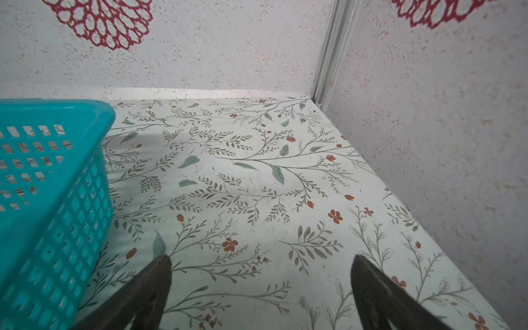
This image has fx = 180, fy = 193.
How far is the teal basket seen at (x=55, y=202) from the end of the gripper fingers? Roughly is fine. -> 10 centimetres
